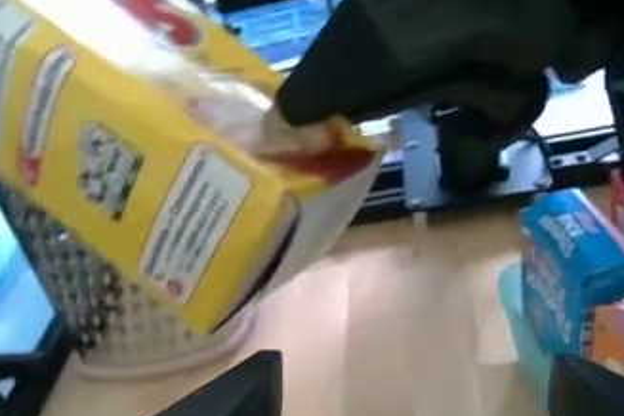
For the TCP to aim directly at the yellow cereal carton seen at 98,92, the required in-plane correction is 60 mm left and 47 mm up.
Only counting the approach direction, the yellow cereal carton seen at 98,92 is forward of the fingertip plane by 27 mm.
